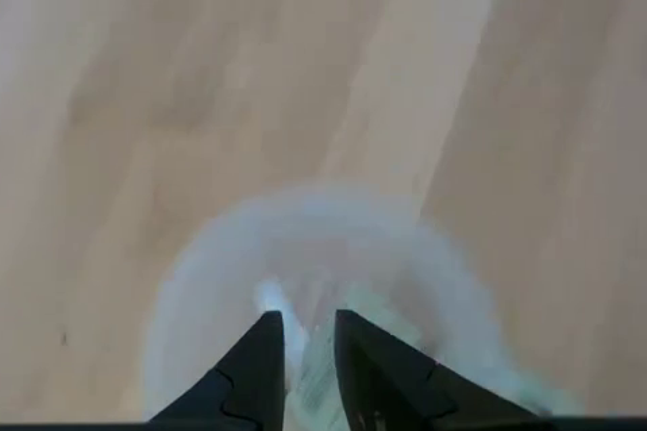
How far left or right should I steer the arm to line up with the cup at (220, 297)?
a. 0.03 metres to the left
b. 0.03 metres to the right

a

How far ahead of the fingertips is the cup at (220, 297), measured along the gripper's pointing direction?
a. 0.08 metres
b. 0.04 metres

a

